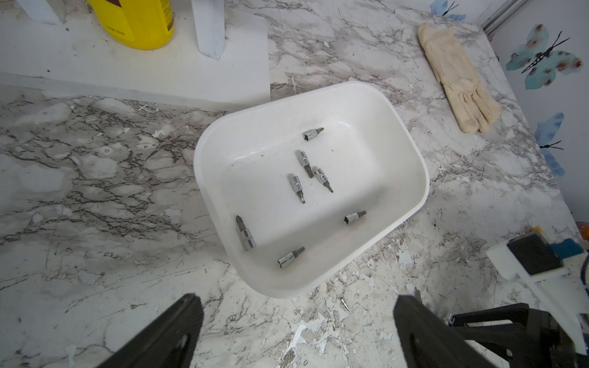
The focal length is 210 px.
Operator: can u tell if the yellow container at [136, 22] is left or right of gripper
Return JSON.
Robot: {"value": "left"}
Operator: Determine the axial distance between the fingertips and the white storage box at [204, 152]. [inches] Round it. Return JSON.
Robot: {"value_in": 4}
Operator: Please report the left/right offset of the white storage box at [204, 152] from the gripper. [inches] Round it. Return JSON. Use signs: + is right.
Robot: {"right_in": -3}
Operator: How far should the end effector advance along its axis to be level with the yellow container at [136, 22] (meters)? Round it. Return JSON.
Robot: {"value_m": 0.19}
